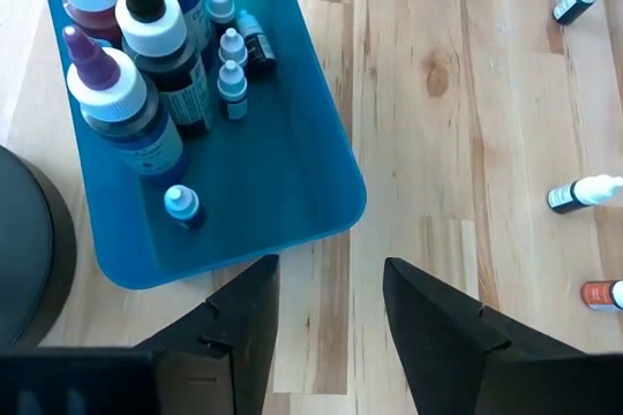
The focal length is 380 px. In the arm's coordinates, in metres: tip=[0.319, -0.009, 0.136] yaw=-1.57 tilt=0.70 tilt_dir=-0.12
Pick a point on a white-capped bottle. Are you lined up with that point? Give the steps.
White-capped bottle: pixel (595, 189)
Spot straight below the gripper: (300, 312)
Gap right in the picture: about 0.183 m
Gap up in the picture: about 0.073 m
Picture right, in the arm's axes = (cos(yaw), sin(yaw)) = (cos(-1.57), sin(-1.57)) = (0.001, -1.000)
Picture up, in the arm's axes = (-sin(yaw), cos(yaw)) = (1.000, 0.001)
Move = gap right * picture right + gap up * picture up = 0.183 * (0.001, -1.000) + 0.073 * (1.000, 0.001) = (0.073, -0.183) m
Goal = tip + move = (0.319, -0.009) + (0.073, -0.183) = (0.392, -0.192) m
Length of the move = sqrt(0.073^2 + (-0.183)^2) = 0.197 m
Lined up (within 0.02 m)? 0.197 >= 0.02, so no
